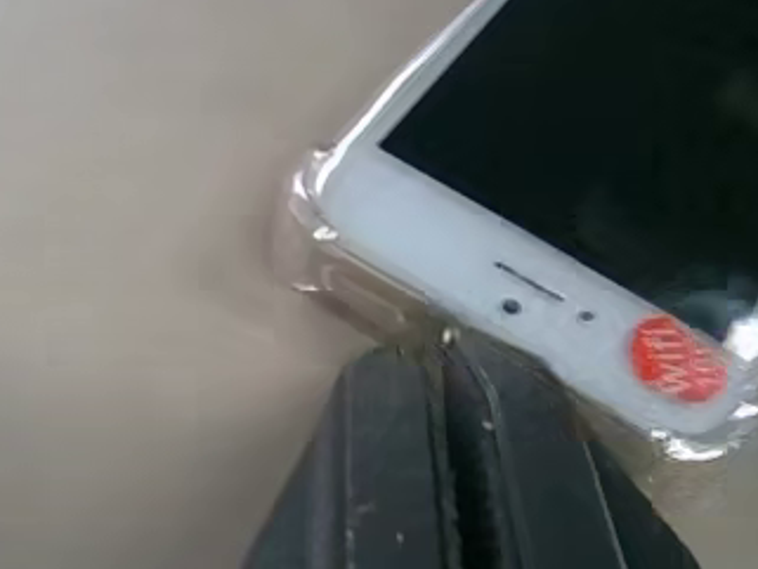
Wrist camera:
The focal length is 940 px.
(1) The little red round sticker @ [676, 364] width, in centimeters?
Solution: 1.2 cm
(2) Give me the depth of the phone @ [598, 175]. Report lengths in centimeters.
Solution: 12.3 cm
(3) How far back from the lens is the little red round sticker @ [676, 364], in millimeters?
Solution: 108 mm
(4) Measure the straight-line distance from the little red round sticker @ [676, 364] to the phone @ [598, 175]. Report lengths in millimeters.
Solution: 29 mm
